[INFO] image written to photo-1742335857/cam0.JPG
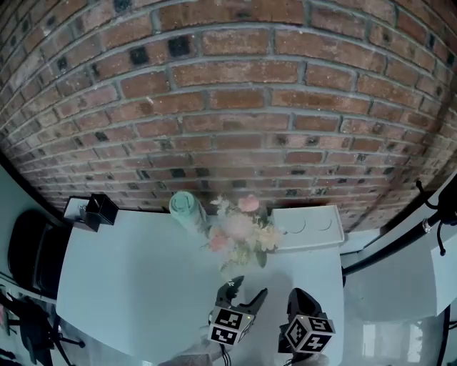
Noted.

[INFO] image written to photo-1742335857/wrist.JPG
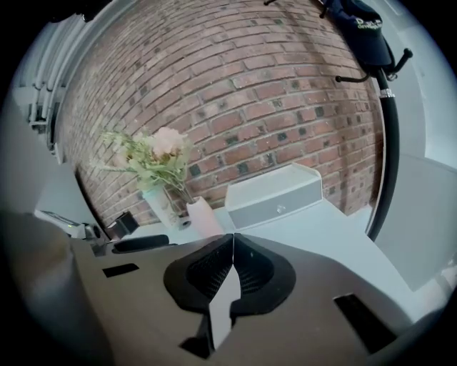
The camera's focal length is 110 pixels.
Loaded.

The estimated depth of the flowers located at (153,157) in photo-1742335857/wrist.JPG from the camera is 0.172m.
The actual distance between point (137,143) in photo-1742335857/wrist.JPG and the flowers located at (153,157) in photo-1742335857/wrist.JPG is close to 0.038m.
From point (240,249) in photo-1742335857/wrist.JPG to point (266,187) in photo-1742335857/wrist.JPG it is 0.214m.
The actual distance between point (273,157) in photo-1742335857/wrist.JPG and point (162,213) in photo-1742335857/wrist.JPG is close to 0.469m.
